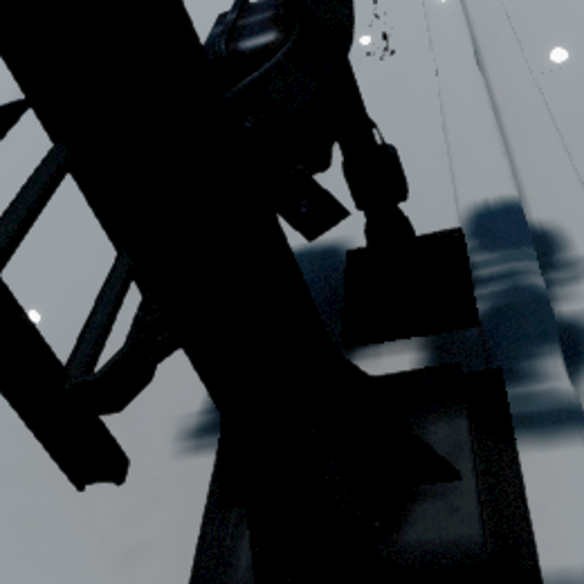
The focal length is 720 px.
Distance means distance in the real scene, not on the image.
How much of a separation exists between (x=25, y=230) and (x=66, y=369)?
0.40m

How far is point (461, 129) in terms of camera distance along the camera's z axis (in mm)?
4913

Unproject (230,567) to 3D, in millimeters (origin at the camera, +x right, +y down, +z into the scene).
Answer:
(-222, 956, 2851)

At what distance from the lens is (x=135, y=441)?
3882 millimetres

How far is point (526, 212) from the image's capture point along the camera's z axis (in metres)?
4.39

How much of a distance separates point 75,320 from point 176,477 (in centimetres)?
169

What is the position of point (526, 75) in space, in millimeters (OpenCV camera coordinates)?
(1917, -1788, 5612)

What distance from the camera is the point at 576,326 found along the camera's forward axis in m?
3.66

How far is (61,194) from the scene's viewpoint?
6.47 meters

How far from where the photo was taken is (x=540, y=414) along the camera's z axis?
313 cm

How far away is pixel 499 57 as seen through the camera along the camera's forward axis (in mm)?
6002

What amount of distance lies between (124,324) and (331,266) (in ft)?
4.48

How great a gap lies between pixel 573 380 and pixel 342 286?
1.33 metres

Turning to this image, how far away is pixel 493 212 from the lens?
4.16 meters

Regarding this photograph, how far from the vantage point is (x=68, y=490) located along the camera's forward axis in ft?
12.4

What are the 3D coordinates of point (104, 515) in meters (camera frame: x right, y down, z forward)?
(-0.87, 0.99, 3.60)

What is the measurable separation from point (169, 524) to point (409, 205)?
230 cm
